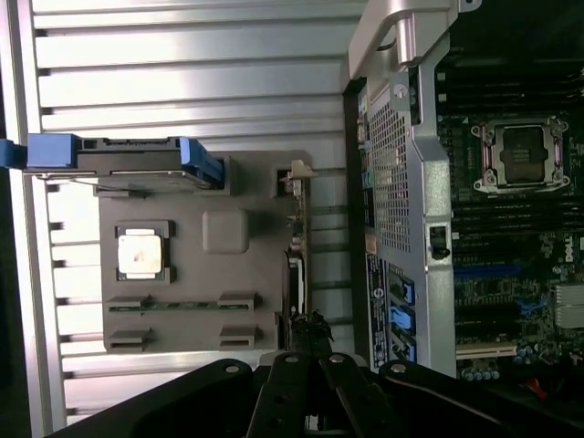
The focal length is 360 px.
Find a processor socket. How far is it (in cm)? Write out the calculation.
Pixel: (522, 150)
Opposite edges: (482, 158), (561, 154)
Span in pixels = sqrt((561 - 482)^2 + (158 - 154)^2) = 79 px
Physical span: about 8.4 cm
Depth = focal length * physical span / span in pixels = 360 * 8.4 / 79 = 38.3 cm
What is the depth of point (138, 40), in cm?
37.1
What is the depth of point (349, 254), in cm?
38.4
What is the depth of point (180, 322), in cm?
37.4
